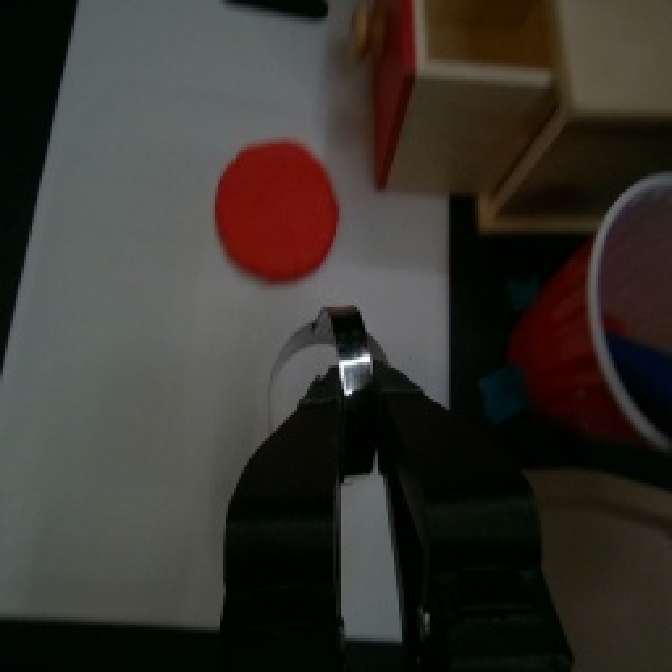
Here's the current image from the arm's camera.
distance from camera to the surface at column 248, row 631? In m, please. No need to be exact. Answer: I'd say 0.07 m.
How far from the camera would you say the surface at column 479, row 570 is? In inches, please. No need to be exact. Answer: I'd estimate 3 in.
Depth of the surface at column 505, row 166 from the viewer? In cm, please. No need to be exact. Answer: The surface at column 505, row 166 sits about 27 cm away.
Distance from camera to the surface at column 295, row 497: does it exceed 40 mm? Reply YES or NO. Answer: YES
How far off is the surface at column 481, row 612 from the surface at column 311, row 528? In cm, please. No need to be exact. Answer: Looks like 3 cm.
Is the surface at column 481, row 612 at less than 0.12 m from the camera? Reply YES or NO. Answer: YES
